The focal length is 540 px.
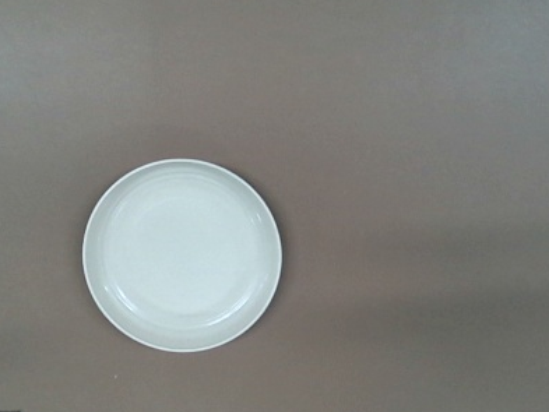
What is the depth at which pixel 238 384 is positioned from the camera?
58.0 cm

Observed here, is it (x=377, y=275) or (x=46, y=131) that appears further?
(x=377, y=275)

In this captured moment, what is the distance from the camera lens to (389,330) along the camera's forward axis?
584mm

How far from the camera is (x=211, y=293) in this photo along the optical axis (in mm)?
558

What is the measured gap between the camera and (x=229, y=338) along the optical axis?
550 millimetres

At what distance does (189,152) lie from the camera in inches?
21.27

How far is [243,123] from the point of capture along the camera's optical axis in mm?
541

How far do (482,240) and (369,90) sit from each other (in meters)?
0.20

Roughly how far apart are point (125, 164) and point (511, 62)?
15.47 inches

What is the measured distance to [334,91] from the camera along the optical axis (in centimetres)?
54.3

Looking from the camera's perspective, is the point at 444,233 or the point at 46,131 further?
the point at 444,233

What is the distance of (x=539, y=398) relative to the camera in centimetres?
60.8

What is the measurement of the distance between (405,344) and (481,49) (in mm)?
308

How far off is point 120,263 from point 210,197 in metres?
0.12

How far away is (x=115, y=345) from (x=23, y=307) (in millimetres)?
106

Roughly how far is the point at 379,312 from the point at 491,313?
0.390ft

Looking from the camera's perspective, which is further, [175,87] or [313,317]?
[313,317]

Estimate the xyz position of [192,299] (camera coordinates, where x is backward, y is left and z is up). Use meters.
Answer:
(-0.558, 0.087, -0.098)

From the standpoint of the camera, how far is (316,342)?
0.58 metres

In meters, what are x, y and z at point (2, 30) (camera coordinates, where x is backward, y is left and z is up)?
(-0.508, 0.264, 0.171)

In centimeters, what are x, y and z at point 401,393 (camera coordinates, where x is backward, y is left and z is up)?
(-59.5, -13.8, -20.5)
